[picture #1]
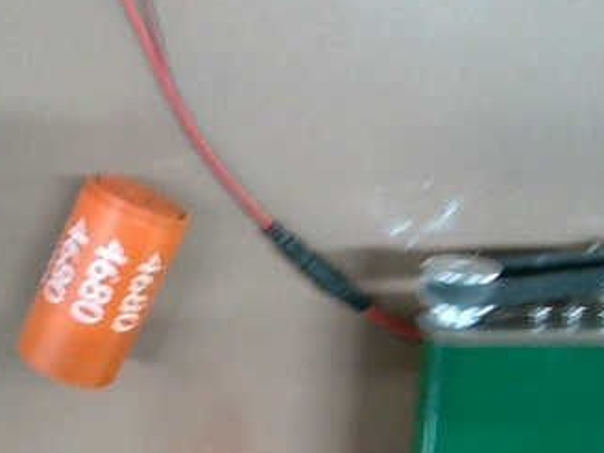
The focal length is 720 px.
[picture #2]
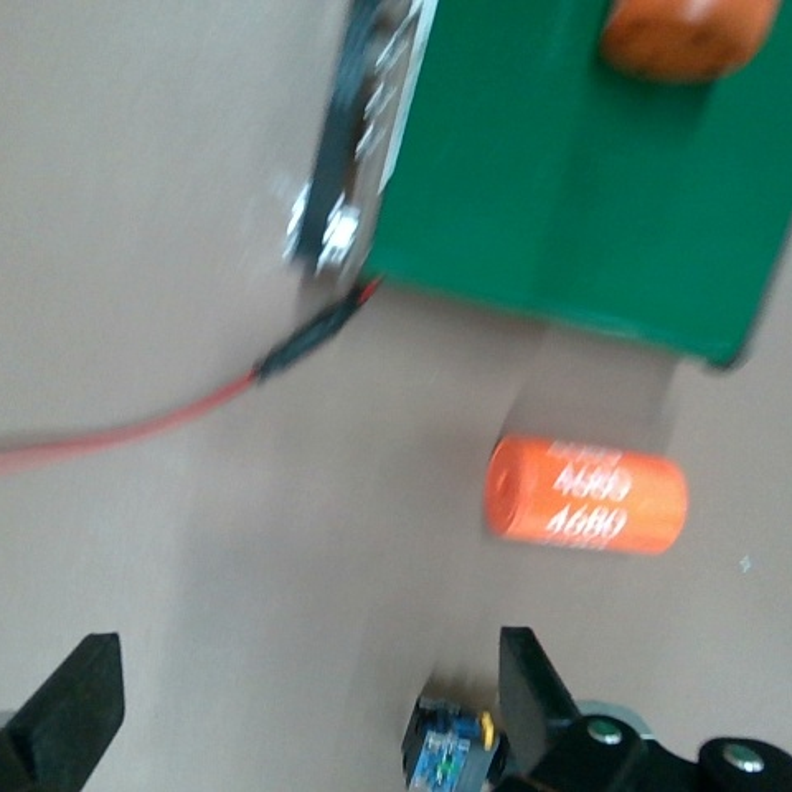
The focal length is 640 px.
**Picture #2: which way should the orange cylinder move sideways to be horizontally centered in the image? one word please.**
left

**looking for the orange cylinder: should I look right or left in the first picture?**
left

